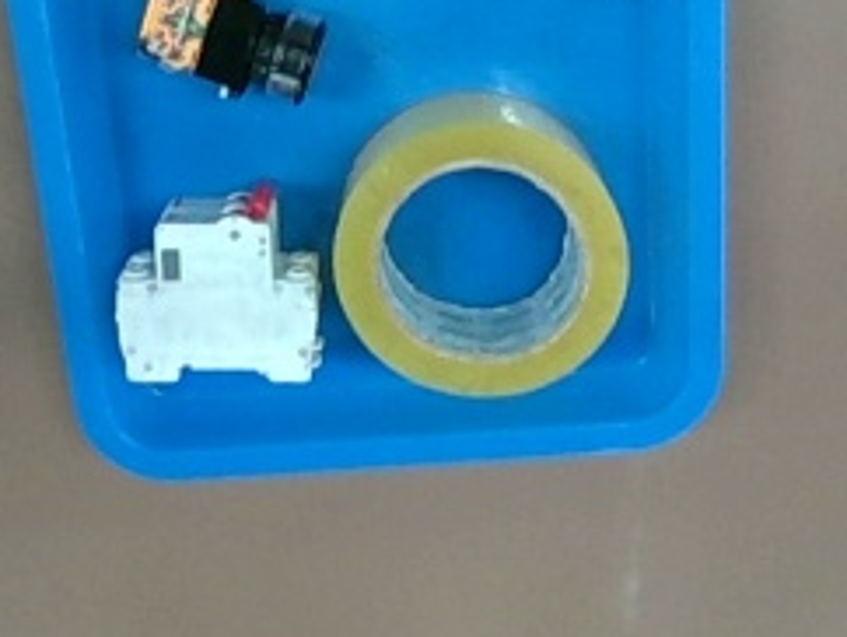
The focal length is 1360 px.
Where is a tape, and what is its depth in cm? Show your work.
Position in the image: (533, 341)
Opposite edges: (406, 110), (542, 383)
Apparent size = sqrt((542 - 406)**2 + (383 - 110)**2) = 305 px
Actual size ~ 11.8 cm
Depth = focal length * actual size / apparent size = 1360 * 11.8 / 305 = 52.6 cm
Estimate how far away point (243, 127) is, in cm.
54.8
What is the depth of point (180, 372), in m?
0.570
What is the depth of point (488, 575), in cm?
61.6
